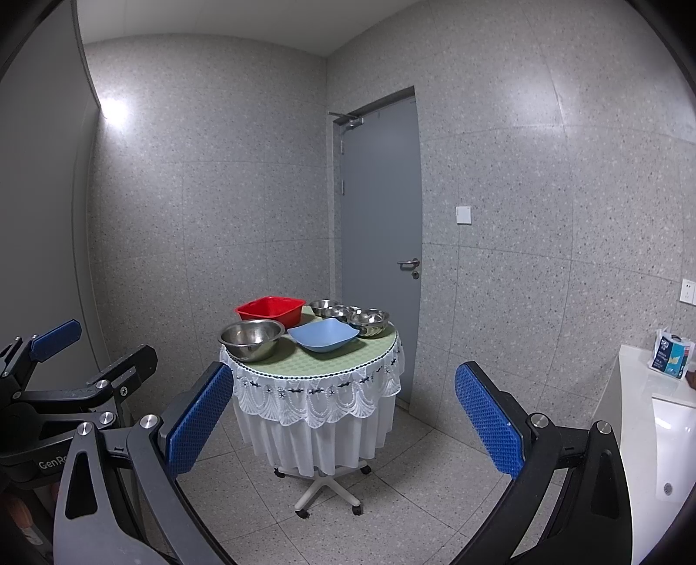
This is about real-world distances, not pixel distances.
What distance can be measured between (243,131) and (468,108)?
1.568 meters

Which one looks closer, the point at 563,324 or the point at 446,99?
the point at 563,324

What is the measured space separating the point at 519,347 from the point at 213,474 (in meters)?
1.910

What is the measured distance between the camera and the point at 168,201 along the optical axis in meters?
1.423

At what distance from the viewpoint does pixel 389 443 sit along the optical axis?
155.1 cm

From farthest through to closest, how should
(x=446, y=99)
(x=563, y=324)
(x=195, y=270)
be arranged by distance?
(x=195, y=270)
(x=446, y=99)
(x=563, y=324)

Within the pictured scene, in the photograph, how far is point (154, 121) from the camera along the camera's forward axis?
46.66 inches

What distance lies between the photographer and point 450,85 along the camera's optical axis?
3.477 feet

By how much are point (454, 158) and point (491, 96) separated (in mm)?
440

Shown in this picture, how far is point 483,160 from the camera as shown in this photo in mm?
1070

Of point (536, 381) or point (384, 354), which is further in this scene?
point (536, 381)

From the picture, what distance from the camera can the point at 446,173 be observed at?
1278 mm

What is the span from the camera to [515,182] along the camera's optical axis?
961 millimetres

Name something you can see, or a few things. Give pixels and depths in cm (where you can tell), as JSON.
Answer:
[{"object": "small packet", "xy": [671, 354]}, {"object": "large steel bowl", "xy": [251, 339]}, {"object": "white sink counter", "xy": [652, 417]}, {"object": "blue square dish", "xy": [323, 335], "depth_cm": 81.9}, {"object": "red plastic basin", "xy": [270, 311]}, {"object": "small round table", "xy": [349, 362]}]

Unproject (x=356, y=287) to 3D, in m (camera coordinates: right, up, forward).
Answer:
(0.128, 0.046, 2.191)

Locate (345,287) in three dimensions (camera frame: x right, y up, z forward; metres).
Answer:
(0.035, 0.049, 2.332)

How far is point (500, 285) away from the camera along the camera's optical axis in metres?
1.123

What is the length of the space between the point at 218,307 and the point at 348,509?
160.3 cm
